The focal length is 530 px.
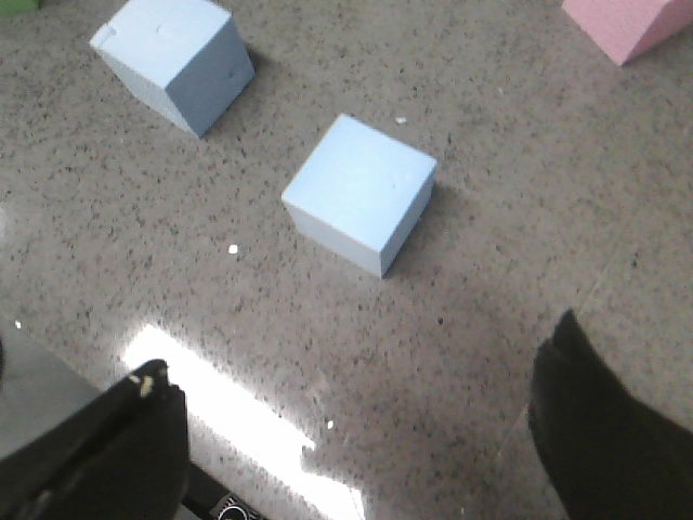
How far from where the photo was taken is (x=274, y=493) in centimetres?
28.7

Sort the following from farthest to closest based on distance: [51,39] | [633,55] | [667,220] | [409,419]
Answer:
[51,39] > [633,55] > [667,220] > [409,419]

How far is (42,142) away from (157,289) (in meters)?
0.135

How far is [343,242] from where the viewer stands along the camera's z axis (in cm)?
28.4

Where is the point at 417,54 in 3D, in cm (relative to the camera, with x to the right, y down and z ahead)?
(5.0, -13.0, 36.0)

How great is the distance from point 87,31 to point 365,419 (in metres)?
0.328

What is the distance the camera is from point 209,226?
1.095 ft

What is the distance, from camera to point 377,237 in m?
0.262

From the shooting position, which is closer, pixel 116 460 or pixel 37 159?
pixel 116 460

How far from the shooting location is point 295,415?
29.8cm

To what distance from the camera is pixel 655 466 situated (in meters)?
0.071

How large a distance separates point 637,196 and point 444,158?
4.55 inches

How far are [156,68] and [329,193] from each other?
125 mm

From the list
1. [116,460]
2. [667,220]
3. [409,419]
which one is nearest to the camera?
[116,460]

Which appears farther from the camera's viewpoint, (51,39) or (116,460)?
(51,39)

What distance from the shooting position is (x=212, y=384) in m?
0.306

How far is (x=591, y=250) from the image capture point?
1.029ft

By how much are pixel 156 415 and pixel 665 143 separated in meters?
0.344

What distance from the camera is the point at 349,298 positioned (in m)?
0.314

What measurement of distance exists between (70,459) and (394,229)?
0.205 meters

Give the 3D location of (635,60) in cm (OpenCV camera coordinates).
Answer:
(18.9, -12.1, 34.8)

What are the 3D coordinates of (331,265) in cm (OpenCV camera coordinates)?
(-0.7, 1.1, 32.1)

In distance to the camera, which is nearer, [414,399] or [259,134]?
[414,399]
